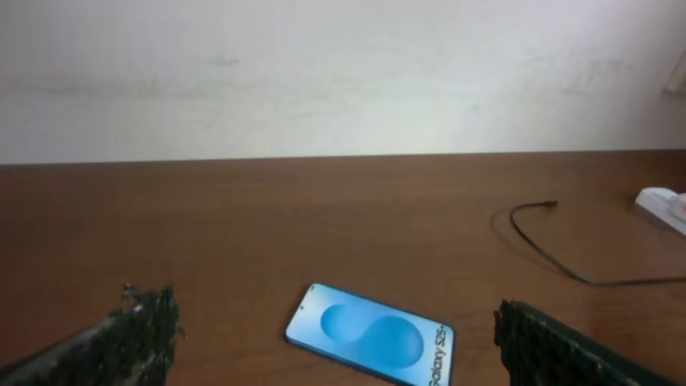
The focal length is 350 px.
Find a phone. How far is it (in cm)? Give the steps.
Pixel: (384, 341)
Endpoints: (295, 312), (451, 363)
Span in the image = √((451 - 295)² + (363 - 312)²) = 164 px
Physical span ≈ 15.8 cm
Depth = focal length × physical span / span in the image = 350 × 15.8 / 164 = 33.7 cm
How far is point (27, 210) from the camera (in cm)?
47.4
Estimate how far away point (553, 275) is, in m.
0.439
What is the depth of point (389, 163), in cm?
66.4
